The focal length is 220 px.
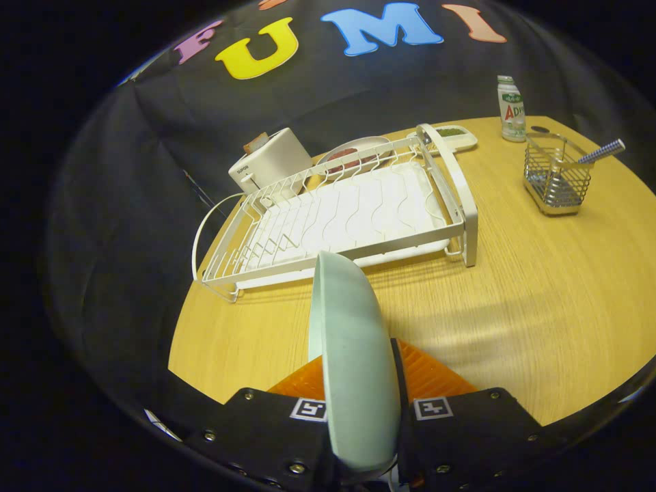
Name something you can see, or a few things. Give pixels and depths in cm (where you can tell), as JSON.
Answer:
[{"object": "wooden worktop", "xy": [548, 307], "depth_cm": 12.3}, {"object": "plate", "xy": [353, 362], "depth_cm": 7.2}, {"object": "wire basket", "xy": [557, 183]}, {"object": "white wire rack", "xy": [343, 219]}, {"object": "spoon", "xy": [599, 152]}]

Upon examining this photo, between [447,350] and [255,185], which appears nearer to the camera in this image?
[447,350]

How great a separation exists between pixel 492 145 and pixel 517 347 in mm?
479

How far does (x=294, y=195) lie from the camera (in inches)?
19.42

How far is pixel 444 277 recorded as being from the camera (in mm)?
208

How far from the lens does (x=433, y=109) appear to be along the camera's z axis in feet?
1.88

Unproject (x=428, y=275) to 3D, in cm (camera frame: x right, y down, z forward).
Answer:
(10.6, 3.6, 22.0)

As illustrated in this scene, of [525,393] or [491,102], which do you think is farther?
[491,102]

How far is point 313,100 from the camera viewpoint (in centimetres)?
60.5

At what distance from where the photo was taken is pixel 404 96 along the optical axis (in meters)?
0.56

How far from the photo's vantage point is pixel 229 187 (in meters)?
0.90

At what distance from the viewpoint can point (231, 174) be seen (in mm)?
453

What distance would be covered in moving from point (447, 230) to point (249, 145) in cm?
50.3

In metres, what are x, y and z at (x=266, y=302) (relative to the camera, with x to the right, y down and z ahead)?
(-0.097, 0.096, 0.324)

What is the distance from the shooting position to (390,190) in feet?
1.18

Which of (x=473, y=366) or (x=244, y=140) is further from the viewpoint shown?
(x=244, y=140)

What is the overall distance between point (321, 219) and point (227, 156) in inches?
26.58

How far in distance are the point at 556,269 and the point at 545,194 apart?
125mm
